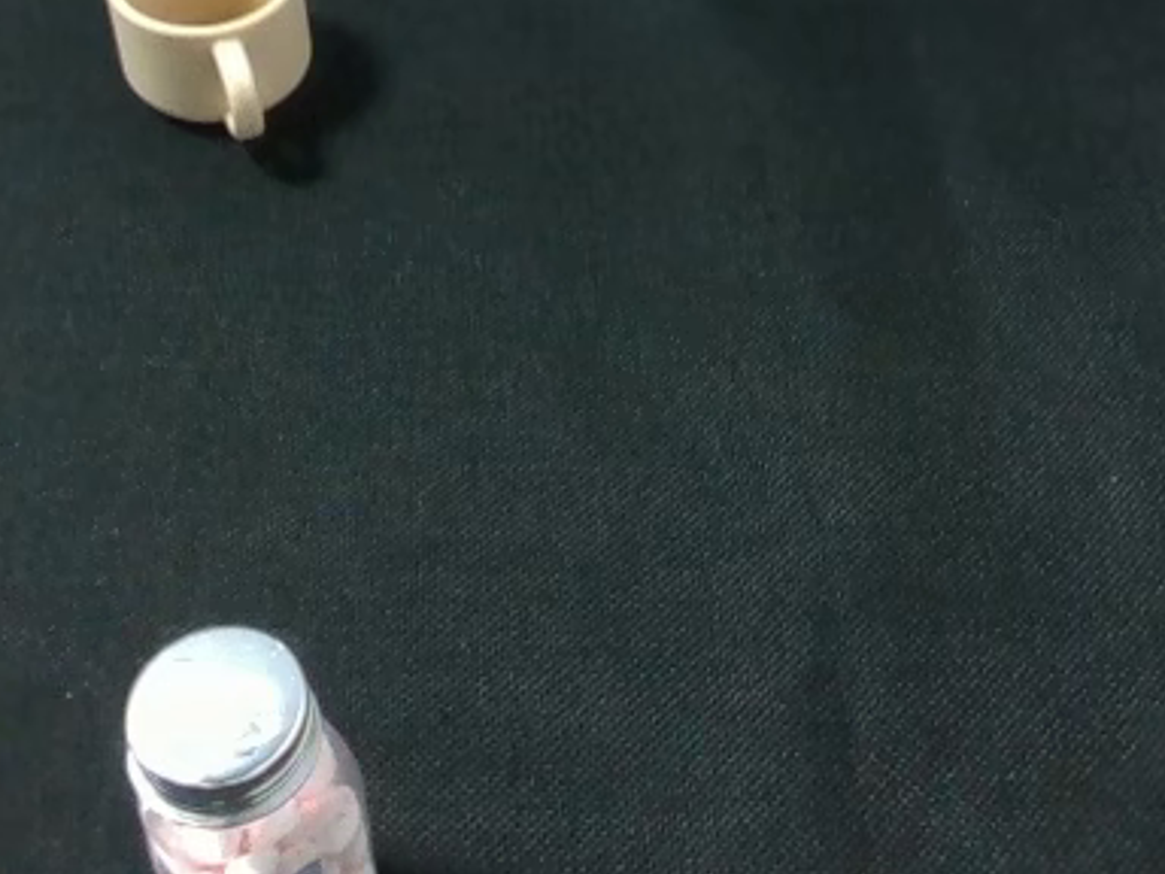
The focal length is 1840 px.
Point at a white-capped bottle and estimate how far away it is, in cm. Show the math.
Position in the image: (247, 778)
Opposite edges: (145, 821), (353, 765)
Size in the image = sqrt((353 - 145)^2 + (821 - 765)^2) = 215 px
Real size ≈ 3.9 cm
Distance from the camera = focal length * real size / size in the image = 1840 * 3.9 / 215 = 33.4 cm
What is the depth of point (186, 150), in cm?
52.7
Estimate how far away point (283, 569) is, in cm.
43.6
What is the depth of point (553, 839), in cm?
39.4
